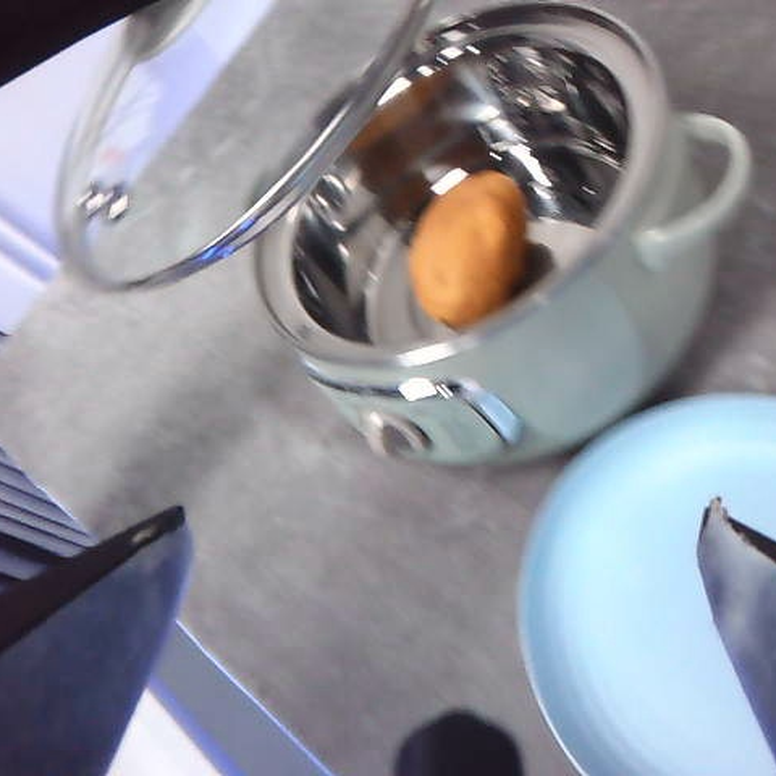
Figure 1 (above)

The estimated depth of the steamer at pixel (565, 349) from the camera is 33.5 cm.
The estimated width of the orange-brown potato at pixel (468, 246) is 6.6 cm.
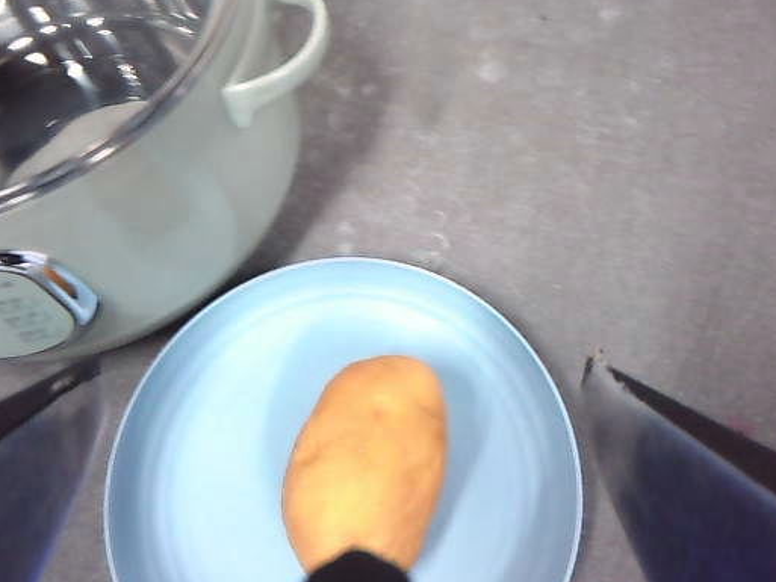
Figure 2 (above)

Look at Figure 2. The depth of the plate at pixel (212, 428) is 32.5 cm.
